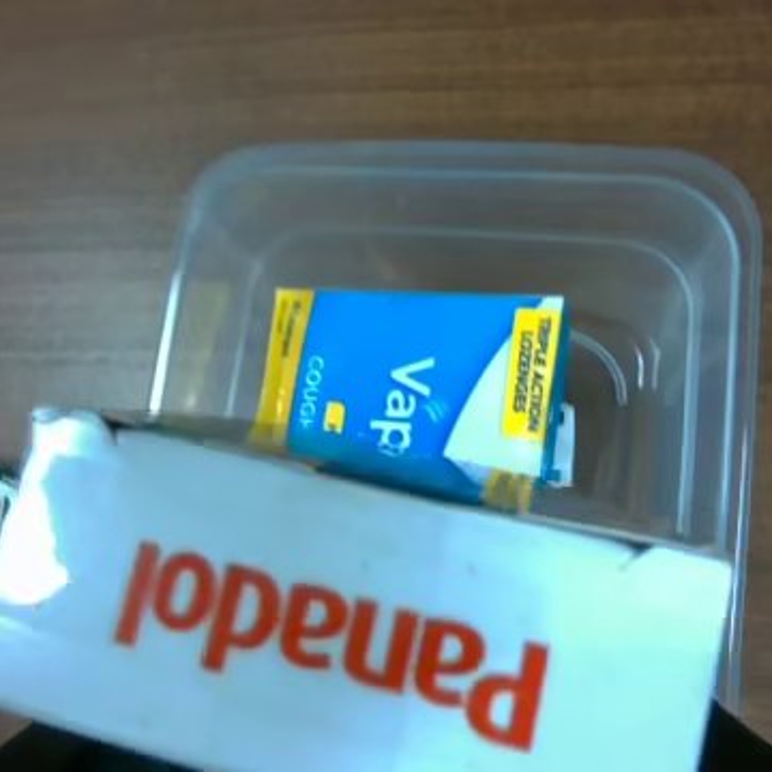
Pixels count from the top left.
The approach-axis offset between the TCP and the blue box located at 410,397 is 8.7cm.
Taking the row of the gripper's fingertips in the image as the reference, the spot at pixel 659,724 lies below it.
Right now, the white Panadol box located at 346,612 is 4.2cm from the gripper tips.
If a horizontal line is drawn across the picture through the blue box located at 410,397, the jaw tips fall below it.
